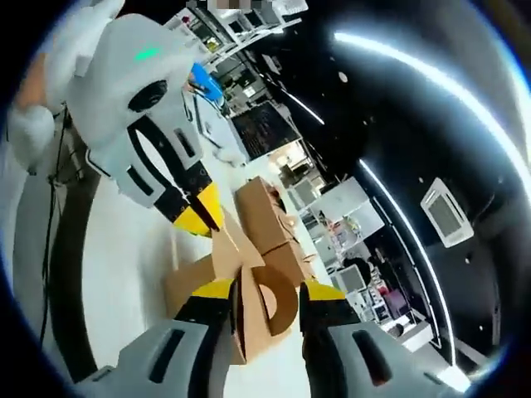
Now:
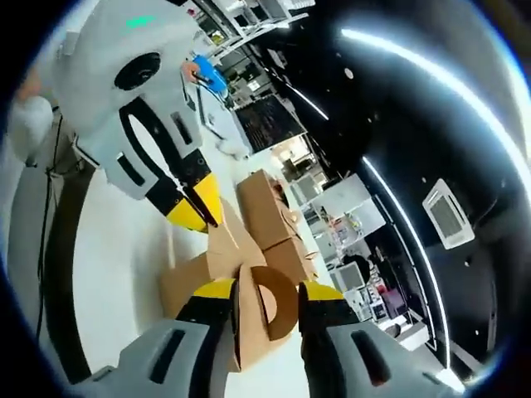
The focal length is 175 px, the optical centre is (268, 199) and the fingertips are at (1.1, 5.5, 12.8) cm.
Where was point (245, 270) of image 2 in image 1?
[246, 271]
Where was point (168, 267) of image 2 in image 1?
[172, 269]
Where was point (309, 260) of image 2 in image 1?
[307, 263]
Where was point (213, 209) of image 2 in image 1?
[215, 215]
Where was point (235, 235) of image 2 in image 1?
[234, 239]
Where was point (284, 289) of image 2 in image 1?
[284, 288]
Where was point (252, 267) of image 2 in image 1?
[253, 267]
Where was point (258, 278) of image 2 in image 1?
[259, 277]
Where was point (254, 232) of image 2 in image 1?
[252, 236]
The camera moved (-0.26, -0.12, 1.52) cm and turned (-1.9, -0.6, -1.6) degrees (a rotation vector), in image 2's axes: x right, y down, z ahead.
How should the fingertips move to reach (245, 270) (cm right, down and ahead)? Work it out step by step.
Match in image 1: (246, 271)
Lens distortion: small
Corrected for the turn = (246, 271) rotated by (1.9, 0.6, 1.6) degrees = (246, 264)
Disparity in y = 264 - 270 = -6 px, too small to triangulate
Depth ~ 14.2 cm
Right of the camera ~ -2.0 cm
Down from the camera ~ 6.2 cm
From the fingertips = (right, down, depth) - fingertips = (-2.0, 6.2, 14.2) - (1.1, 5.5, 12.8) = (-3.1, 0.7, 1.4) cm
Between the fingers? maybe
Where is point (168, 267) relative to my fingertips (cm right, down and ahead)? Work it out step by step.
Match in image 1: (172, 269)
Lens distortion: too large to triangulate
Depth ~ 16.3 cm
Right of the camera ~ -11.2 cm
Down from the camera ~ 7.6 cm
From the fingertips = (right, down, depth) - fingertips = (-11.2, 7.6, 16.3) - (1.1, 5.5, 12.8) = (-12.3, 2.1, 3.5) cm
Between the fingers? no
